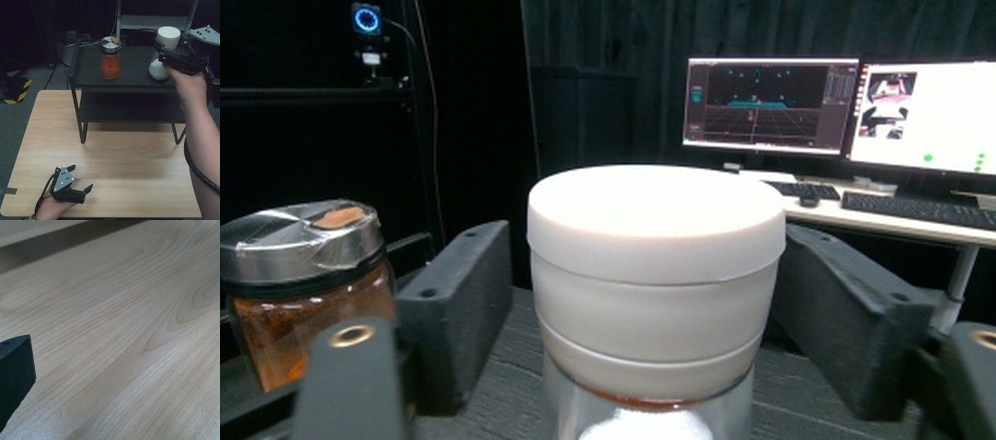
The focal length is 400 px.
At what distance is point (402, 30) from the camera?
1185 mm

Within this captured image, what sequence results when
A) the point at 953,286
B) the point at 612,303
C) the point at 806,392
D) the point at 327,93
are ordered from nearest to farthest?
the point at 612,303
the point at 806,392
the point at 327,93
the point at 953,286

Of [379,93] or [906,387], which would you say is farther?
[379,93]

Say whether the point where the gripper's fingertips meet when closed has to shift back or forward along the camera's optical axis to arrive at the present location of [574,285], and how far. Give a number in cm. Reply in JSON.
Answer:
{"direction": "back", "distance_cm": 4.3}

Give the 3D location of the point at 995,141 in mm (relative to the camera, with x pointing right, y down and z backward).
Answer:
(1187, -237, -1214)

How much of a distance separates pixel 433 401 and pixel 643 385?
37 mm

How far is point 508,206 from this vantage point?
135.2 cm

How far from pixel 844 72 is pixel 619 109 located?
2.803 feet

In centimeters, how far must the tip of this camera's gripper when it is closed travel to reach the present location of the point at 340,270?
11.4

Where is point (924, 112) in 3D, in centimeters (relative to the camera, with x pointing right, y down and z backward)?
(103.4, -34.7, -128.4)

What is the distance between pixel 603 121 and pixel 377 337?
1.595m

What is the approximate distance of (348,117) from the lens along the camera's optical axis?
1.108 metres

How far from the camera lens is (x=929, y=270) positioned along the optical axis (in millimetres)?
1380

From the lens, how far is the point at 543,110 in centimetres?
144.3

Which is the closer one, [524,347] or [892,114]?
[524,347]

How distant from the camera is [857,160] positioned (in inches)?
55.55

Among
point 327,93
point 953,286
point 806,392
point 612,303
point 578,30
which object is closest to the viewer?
point 612,303

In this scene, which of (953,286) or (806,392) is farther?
(953,286)

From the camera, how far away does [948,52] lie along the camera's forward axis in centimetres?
139.9

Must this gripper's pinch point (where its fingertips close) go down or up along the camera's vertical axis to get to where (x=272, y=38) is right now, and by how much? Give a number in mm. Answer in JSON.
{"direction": "up", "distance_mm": 428}

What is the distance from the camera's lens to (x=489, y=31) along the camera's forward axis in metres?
1.181

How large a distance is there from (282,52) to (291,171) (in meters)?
0.285

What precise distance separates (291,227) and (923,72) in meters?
1.661

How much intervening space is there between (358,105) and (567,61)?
3.844ft

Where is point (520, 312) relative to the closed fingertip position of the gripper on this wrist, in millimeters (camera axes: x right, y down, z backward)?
(-71, 60, -174)

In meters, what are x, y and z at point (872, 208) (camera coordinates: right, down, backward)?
(0.797, -0.035, -1.189)

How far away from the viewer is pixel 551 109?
56.24 inches
